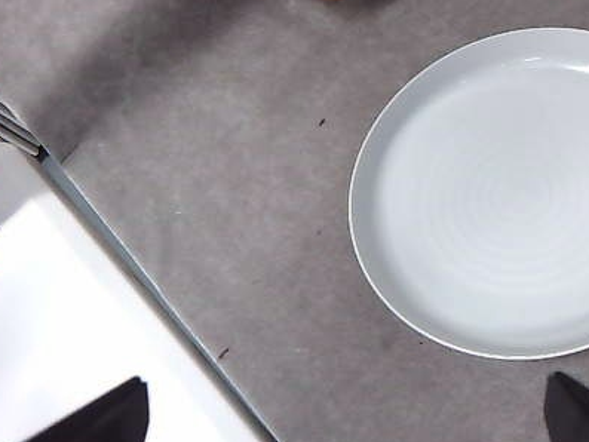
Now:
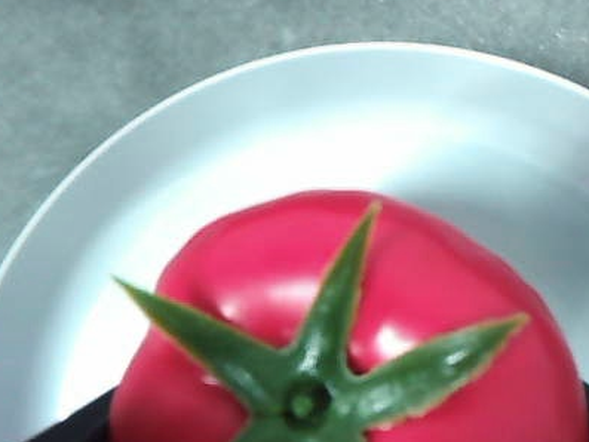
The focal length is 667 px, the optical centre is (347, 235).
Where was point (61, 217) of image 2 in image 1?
[388, 116]
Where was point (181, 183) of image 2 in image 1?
[433, 102]
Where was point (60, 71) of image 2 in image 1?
[379, 76]
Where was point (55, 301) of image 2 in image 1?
[385, 151]
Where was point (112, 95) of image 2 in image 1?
[401, 81]
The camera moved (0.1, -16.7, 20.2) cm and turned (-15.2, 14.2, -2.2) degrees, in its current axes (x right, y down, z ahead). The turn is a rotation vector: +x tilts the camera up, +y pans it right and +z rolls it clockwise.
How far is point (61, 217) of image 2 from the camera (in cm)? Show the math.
Match in image 1: (388, 116)
Lens distortion: small
With the camera's turn undone = (388, 116) rotated by (15.2, -14.2, 2.2) degrees = (225, -86)
Shift in y = -86 - 217 = -303 px
Pixels from centre = -86 - 235 = -321 px
Depth = (focal length · move down - pixels from centre · move ahead) / shift = (667 · (-16.7) - (-321) · 20.2) / (-303) = (-11138.9 - (-6484.2)) / (-303) = -4654.7 / (-303) = 15.4 cm
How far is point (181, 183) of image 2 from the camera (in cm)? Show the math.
Match in image 1: (433, 102)
Lens distortion: small
With the camera's turn undone = (433, 102) rotated by (15.2, -14.2, 2.2) degrees = (275, -97)
Shift in y = -97 - 183 = -280 px
Pixels from centre = -97 - 235 = -332 px
Depth = (focal length · move down - pixels from centre · move ahead) / shift = (667 · (-16.7) - (-332) · 20.2) / (-280) = (-11138.9 - (-6706.4)) / (-280) = -4432.5 / (-280) = 15.8 cm
